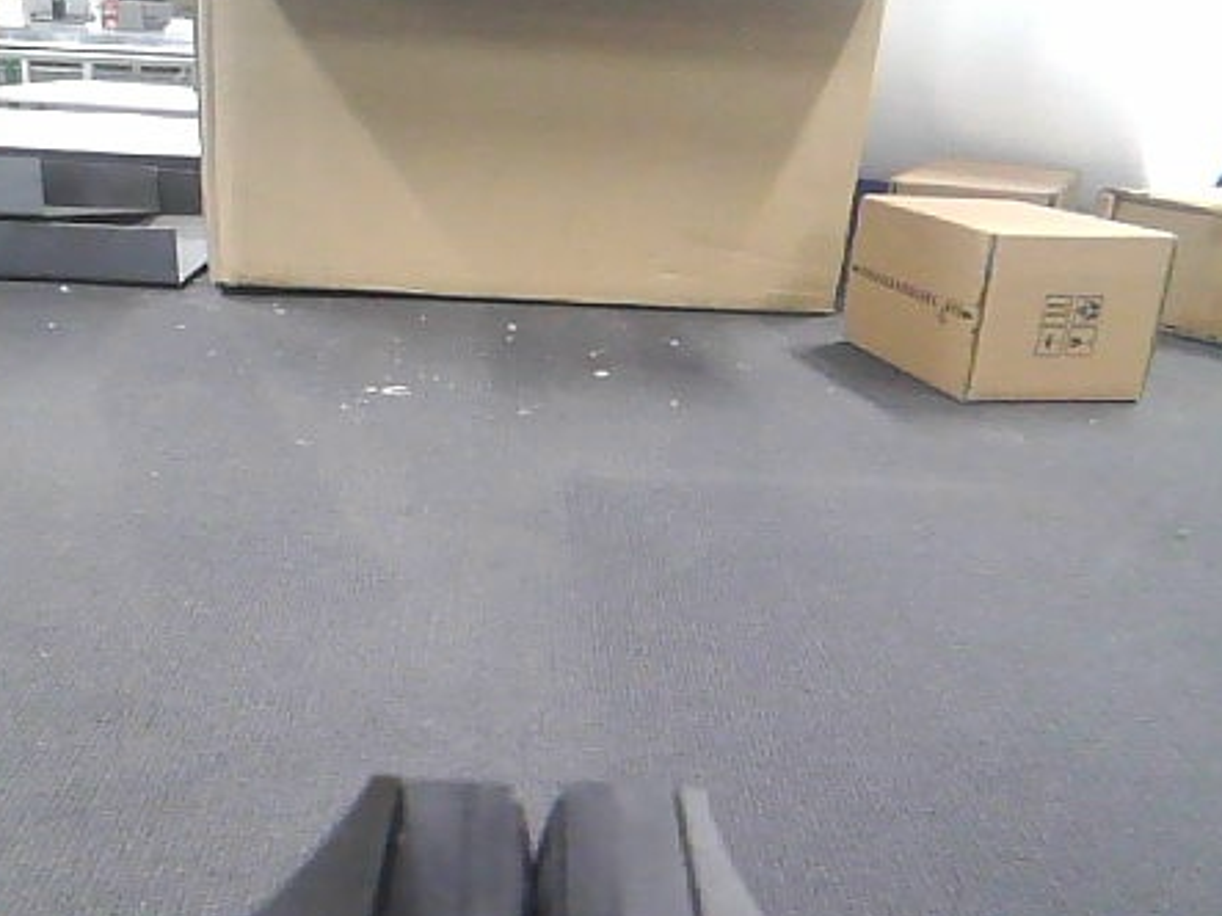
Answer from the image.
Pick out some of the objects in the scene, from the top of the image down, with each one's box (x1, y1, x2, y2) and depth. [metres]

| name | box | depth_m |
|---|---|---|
| small cardboard box | [891, 160, 1079, 207] | 0.994 |
| small cardboard box | [847, 196, 1175, 400] | 0.751 |

